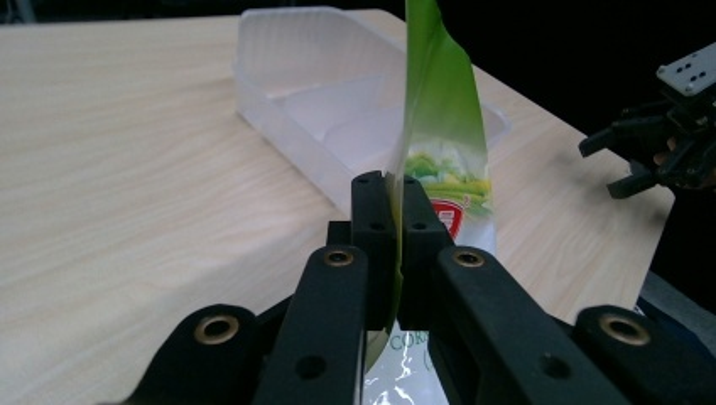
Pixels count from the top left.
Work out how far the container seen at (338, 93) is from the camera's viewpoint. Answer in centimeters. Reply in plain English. Depth: 35.2 cm.
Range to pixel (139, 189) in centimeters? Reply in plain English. Estimated at 27.5 cm.
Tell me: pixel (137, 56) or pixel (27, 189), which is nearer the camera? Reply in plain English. Pixel (27, 189) is the nearer one.
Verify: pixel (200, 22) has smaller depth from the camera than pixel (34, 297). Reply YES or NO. NO
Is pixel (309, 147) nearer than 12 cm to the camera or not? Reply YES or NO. NO
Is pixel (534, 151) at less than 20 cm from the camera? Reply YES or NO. NO
